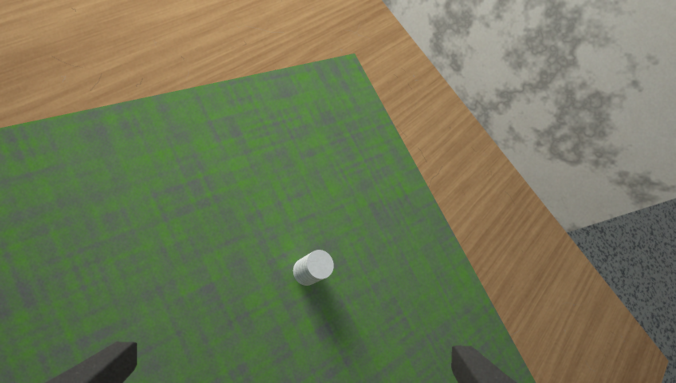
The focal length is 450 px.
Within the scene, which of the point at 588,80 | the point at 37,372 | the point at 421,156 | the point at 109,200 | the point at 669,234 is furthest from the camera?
the point at 669,234

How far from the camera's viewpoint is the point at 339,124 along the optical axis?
29.9 centimetres

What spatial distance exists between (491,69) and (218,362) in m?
0.597

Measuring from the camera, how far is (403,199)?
0.988ft

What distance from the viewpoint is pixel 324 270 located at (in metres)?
0.235

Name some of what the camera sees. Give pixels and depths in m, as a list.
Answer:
- cap [313,267]: 0.233 m

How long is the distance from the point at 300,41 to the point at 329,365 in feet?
0.681

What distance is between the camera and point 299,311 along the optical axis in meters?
0.242

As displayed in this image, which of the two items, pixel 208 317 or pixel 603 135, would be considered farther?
pixel 603 135

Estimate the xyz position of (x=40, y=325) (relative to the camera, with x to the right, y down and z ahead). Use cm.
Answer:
(-12.5, 5.6, 19.0)

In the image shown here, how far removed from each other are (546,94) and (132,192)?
586 mm

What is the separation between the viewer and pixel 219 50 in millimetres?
278

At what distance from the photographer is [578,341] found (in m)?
0.328

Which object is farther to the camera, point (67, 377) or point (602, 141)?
point (602, 141)

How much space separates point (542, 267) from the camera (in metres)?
0.338

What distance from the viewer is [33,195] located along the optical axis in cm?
20.6

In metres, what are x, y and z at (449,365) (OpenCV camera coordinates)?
(0.067, 0.105, 0.272)

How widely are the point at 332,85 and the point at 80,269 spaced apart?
0.612 feet
